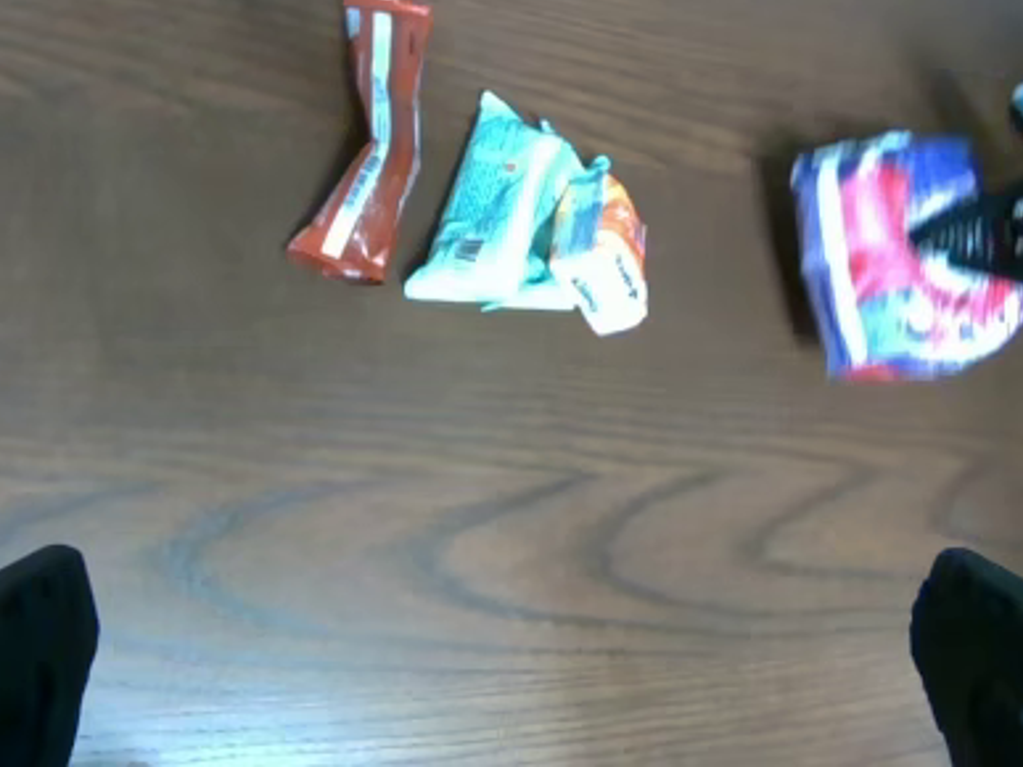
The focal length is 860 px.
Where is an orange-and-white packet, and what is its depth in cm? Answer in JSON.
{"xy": [598, 228], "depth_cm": 43.2}
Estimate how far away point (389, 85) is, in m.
0.442
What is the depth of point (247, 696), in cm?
38.3
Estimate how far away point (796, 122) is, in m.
0.564
